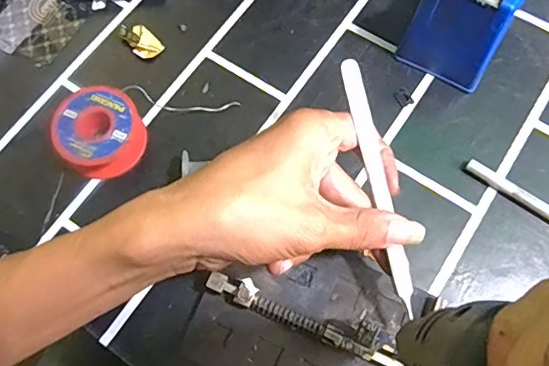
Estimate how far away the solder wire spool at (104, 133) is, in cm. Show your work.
Opposite edges: (49, 132), (147, 132)
Actual size ≈ 6.4 cm
Size in pixels = 147 - 49 = 98 px
Focal length ≈ 530 px
Distance from the camera = focal length · actual size / size in pixels = 530 · 6.4 / 98 = 34.6 cm
